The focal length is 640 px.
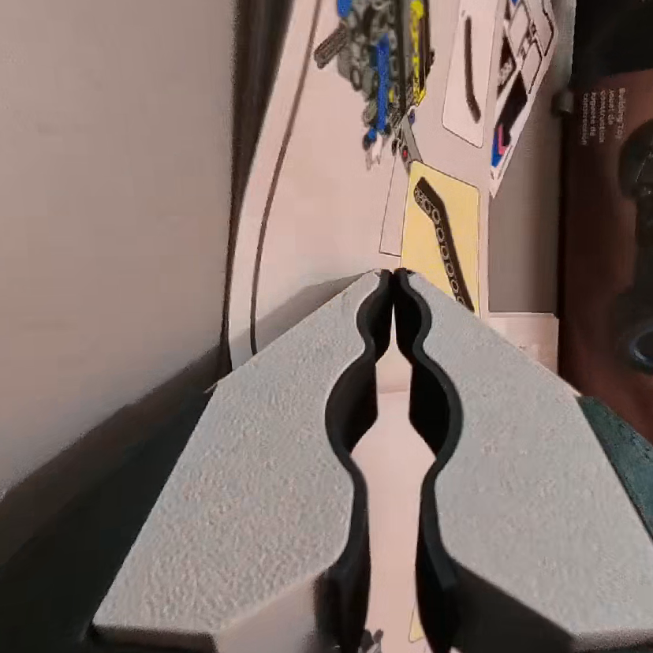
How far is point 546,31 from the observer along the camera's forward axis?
22.6cm

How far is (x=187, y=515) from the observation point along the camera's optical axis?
7.8cm

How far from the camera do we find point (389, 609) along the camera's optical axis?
0.17 metres

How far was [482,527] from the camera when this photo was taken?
7.3 centimetres

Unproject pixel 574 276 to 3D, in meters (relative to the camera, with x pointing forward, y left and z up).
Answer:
(0.252, -0.105, 0.020)

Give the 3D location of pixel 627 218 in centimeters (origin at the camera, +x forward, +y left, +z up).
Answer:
(23.5, -11.9, 4.1)

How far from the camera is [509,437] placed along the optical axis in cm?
8.5

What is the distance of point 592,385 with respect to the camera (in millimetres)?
253

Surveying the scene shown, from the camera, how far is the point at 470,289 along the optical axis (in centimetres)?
19.1

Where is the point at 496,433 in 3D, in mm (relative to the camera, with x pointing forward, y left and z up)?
(85, -24, -15)

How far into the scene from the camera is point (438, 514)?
0.245ft

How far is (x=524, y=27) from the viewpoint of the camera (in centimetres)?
21.2
